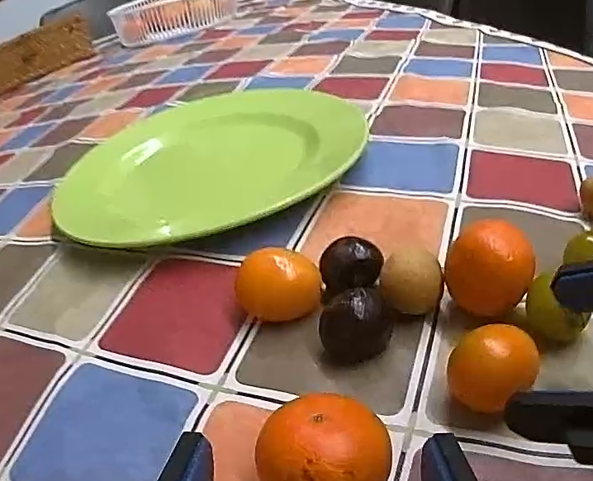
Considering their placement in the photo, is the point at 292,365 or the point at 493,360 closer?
the point at 493,360

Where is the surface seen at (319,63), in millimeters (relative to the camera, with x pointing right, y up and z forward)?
(23, 195, 537)

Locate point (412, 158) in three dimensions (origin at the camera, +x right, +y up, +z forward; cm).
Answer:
(7.5, 5.4, 32.3)

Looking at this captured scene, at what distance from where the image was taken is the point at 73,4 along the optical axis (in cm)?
119.1

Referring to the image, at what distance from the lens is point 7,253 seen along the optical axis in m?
0.318

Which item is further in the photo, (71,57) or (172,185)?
(71,57)

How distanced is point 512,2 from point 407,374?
246.1 centimetres

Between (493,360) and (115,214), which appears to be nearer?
(493,360)

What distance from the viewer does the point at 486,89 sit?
16.63 inches

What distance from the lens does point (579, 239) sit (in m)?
0.201

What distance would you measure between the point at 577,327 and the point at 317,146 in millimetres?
208

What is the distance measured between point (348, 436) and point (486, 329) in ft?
0.205

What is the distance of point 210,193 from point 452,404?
20.5cm

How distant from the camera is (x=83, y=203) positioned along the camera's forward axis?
31.8 cm

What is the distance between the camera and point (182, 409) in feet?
0.611

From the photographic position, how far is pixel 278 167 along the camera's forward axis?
33.0cm

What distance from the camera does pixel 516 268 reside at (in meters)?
0.181
